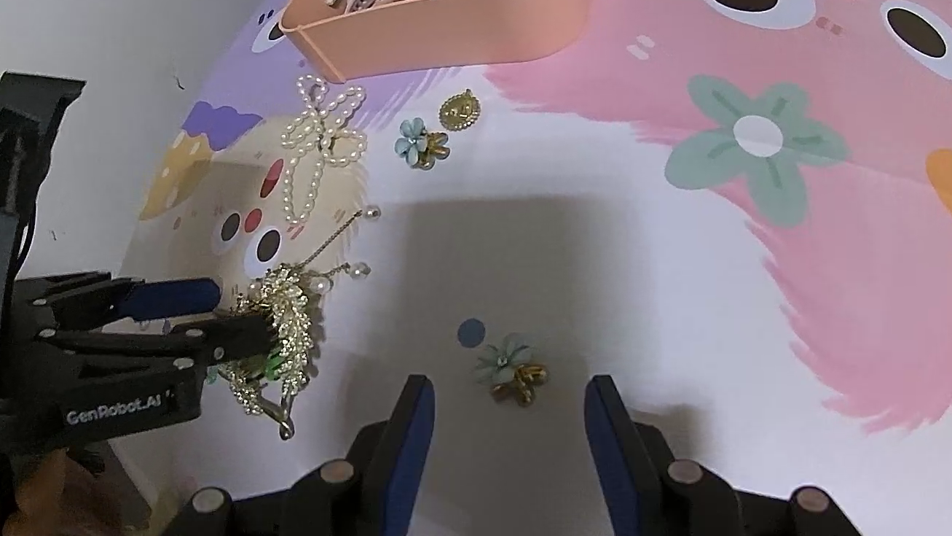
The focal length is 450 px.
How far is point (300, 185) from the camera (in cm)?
21.8
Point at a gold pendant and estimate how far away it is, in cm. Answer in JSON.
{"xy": [459, 109], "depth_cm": 19.5}
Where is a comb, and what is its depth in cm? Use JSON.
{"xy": [285, 329], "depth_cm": 18.3}
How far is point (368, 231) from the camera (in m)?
0.190
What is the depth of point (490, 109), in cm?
19.4
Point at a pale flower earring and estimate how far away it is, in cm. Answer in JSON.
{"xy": [510, 363], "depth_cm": 15.1}
